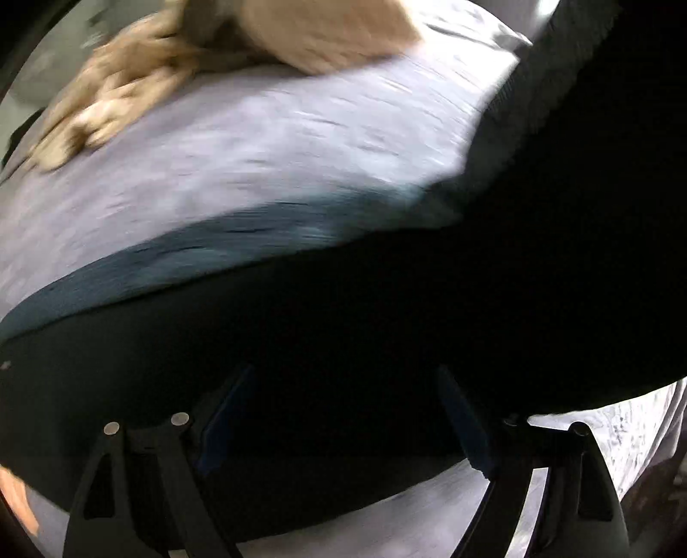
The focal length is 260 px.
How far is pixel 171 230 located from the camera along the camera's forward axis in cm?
13.5

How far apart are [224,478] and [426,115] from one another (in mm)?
265

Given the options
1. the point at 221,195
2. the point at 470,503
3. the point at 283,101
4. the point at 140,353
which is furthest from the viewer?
the point at 283,101

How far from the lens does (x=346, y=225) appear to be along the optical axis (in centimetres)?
14.4

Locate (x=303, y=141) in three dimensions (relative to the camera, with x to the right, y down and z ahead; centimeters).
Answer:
(-2.7, -9.8, 15.1)

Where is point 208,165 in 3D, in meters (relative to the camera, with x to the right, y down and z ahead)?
(-0.094, -0.086, 0.148)

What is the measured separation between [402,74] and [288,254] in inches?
8.34

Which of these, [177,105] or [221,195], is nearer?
[221,195]

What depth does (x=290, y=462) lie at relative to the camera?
4.21 inches

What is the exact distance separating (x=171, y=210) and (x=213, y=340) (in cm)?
9.3

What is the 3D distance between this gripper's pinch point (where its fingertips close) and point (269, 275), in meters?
0.06

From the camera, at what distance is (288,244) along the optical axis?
0.14 m

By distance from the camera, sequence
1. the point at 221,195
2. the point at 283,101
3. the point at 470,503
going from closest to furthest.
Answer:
the point at 470,503
the point at 221,195
the point at 283,101

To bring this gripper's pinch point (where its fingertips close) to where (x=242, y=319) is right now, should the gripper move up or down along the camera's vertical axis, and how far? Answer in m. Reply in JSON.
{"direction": "up", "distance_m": 0.021}

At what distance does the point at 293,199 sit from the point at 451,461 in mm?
167

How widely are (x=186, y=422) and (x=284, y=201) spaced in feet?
0.40

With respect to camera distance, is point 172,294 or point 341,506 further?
point 172,294

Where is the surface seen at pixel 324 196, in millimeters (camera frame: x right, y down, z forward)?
(-12, -55, 143)

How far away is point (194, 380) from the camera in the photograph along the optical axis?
0.11 metres

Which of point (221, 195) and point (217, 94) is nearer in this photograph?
point (221, 195)

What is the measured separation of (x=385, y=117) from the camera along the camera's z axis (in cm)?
15.7

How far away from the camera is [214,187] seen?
143 mm

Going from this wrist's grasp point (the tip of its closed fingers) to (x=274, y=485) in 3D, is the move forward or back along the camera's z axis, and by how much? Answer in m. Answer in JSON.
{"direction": "back", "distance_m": 0.029}

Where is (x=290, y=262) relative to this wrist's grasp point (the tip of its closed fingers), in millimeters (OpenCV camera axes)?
(-30, -51, 8)

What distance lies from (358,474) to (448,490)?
1.82 inches

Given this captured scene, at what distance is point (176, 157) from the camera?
0.15m

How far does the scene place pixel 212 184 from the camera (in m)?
0.14
